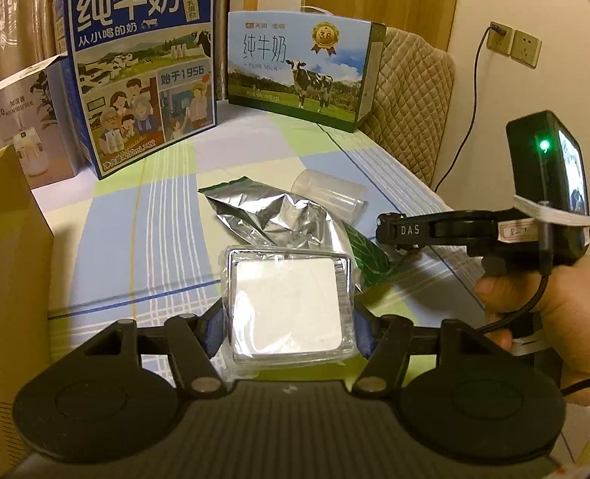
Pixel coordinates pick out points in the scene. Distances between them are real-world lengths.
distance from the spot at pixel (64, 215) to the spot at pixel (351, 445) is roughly 38.8 cm
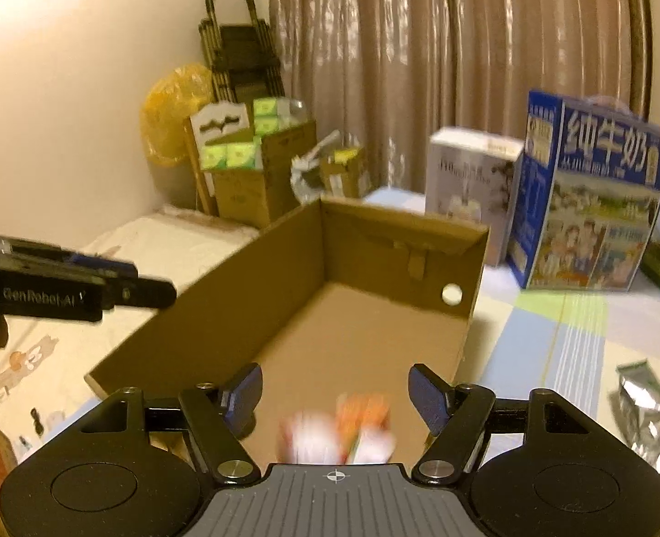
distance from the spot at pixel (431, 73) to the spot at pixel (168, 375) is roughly 153.6 cm
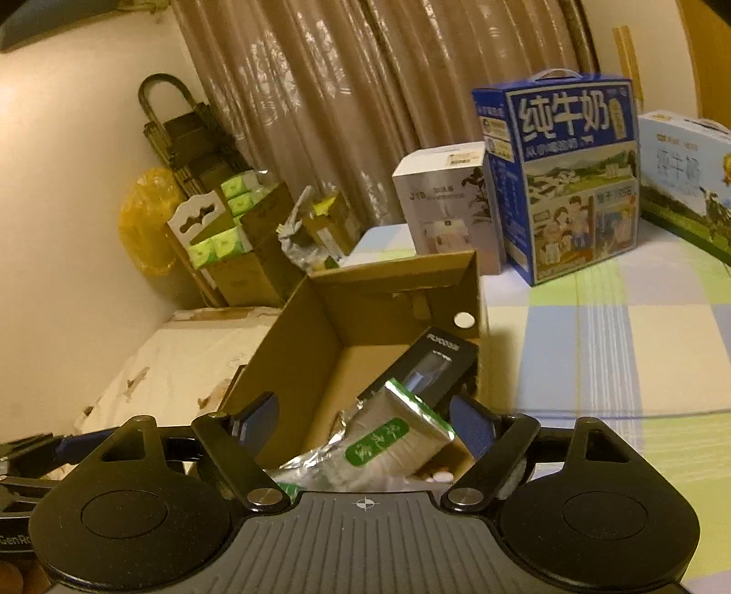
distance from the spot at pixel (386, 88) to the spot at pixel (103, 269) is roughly 148.4 cm
